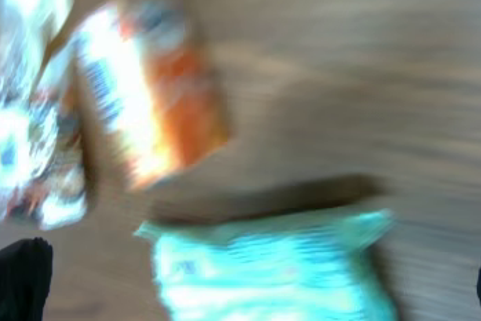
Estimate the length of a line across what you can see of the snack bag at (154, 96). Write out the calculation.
Actual size ≈ 7.2 cm
Edges: (119, 0), (182, 169)
Size in pixels = √((182 − 119)² + (169 − 0)²) = 180 px
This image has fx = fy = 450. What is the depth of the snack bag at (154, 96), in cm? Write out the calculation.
Distance from the camera = focal length × actual size / size in pixels = 450 × 7.2 / 180 = 18.0 cm
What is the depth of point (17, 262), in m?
0.084
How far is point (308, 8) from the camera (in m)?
0.203
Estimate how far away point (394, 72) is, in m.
0.194
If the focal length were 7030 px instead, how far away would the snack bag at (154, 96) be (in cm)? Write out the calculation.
Distance from the camera = focal length × actual size / size in pixels = 7030 × 7.2 / 180 = 281.2 cm
